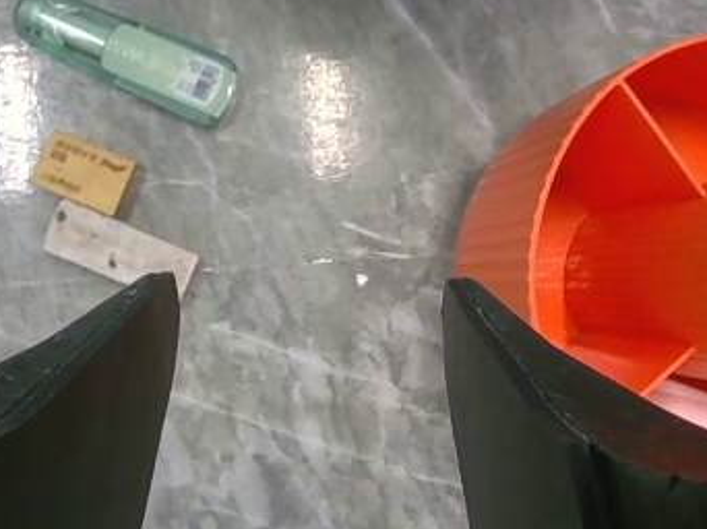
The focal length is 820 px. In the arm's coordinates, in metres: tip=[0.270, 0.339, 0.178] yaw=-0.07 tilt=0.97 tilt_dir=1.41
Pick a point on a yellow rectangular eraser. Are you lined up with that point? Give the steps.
Yellow rectangular eraser: pixel (81, 172)
Spot straight below the gripper: (271, 281)
Offset right in the picture: about -0.070 m
Offset up in the picture: about 0.039 m
Picture right, in the arm's axes = (cos(yaw), sin(yaw)) = (cos(-0.07), sin(-0.07)) = (0.998, -0.070)
Picture up, in the arm's axes = (-sin(yaw), cos(yaw)) = (0.070, 0.998)
Move = offset right * picture right + offset up * picture up = -0.070 * (0.998, -0.070) + 0.039 * (0.070, 0.998) = (-0.067, 0.044) m
Target = tip + move = (0.270, 0.339) + (-0.067, 0.044) = (0.203, 0.383) m
Length of the move = sqrt((-0.067)^2 + 0.044^2) = 0.080 m
Lined up (within 0.02 m)? 0.080 >= 0.02, so no
